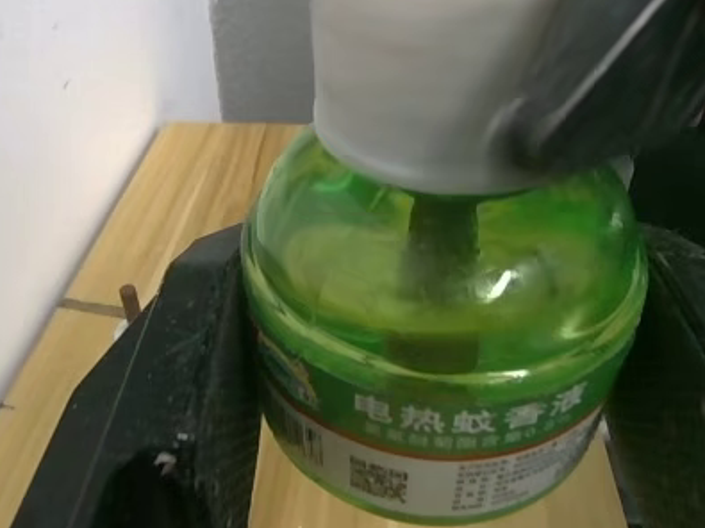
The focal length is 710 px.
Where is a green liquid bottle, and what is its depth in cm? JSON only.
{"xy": [441, 330], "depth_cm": 6.1}
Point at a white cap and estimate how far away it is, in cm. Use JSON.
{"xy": [447, 24], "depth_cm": 5.5}
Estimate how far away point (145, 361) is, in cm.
6.4
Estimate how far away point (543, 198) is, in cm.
6.3
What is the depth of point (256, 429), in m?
0.07
